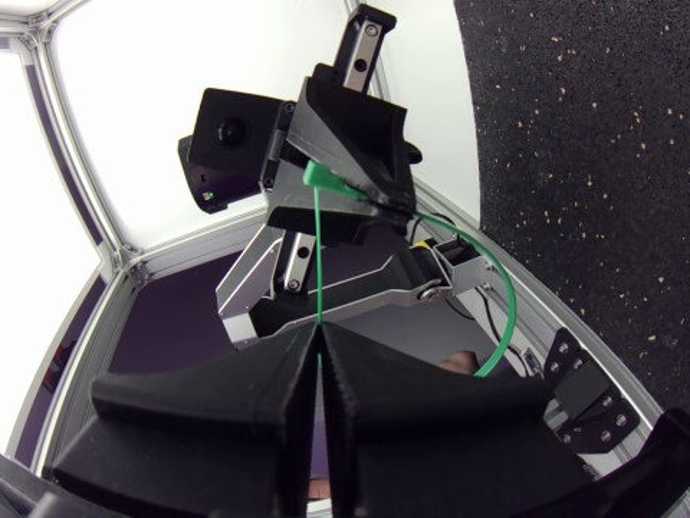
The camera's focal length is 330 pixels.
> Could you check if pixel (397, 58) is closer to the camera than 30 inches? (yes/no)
Yes.
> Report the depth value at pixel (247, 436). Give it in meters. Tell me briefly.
Pixel (247, 436) has a depth from the camera of 0.037 meters.
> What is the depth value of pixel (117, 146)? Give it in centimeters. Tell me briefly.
Pixel (117, 146) has a depth from the camera of 61.2 centimeters.
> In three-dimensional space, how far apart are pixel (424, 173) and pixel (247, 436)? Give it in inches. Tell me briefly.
The distance of pixel (424, 173) from pixel (247, 436) is about 27.3 inches.
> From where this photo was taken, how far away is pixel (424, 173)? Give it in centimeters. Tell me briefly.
Pixel (424, 173) sits 67.2 centimeters from the camera.
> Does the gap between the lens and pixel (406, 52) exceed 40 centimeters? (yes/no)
Yes.
